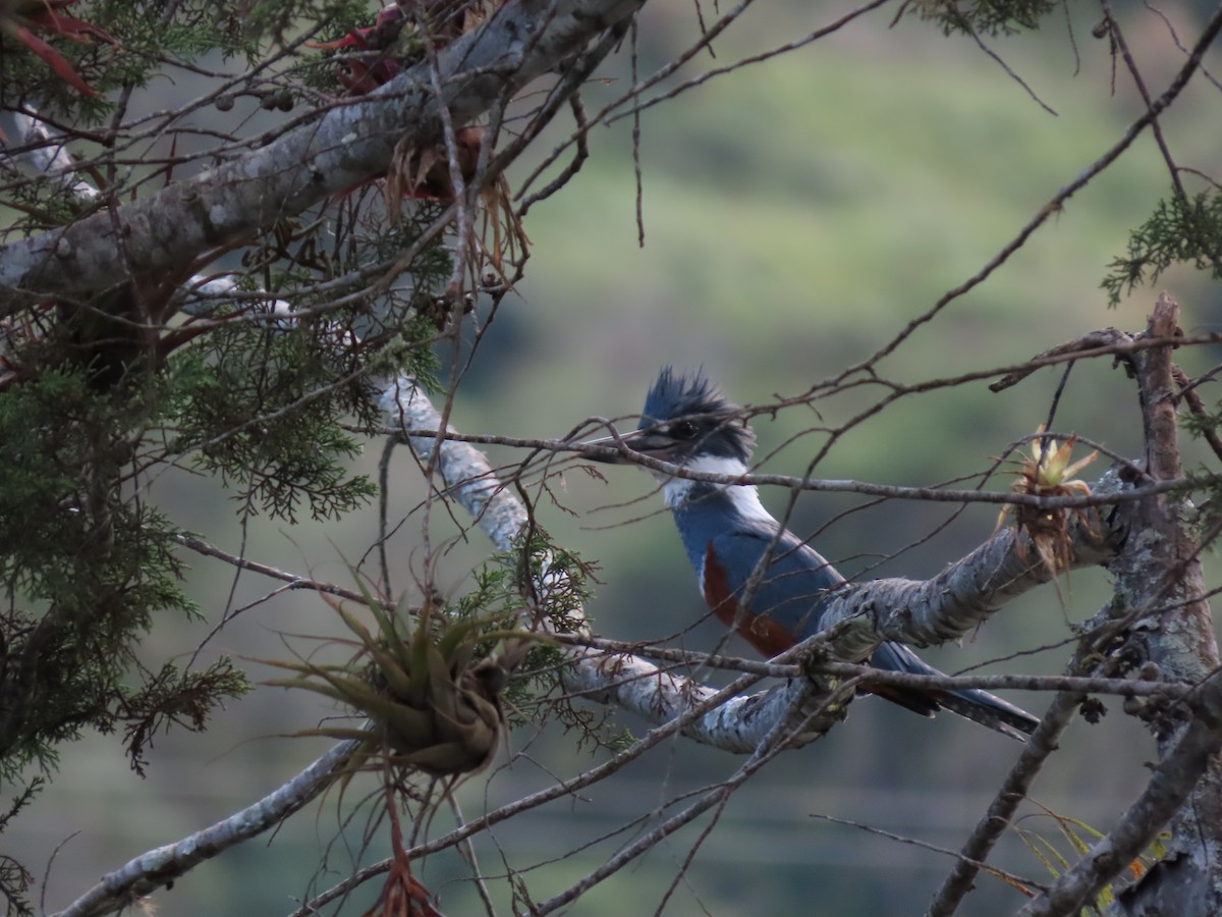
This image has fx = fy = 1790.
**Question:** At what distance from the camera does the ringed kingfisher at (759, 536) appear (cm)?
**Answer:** 126.2

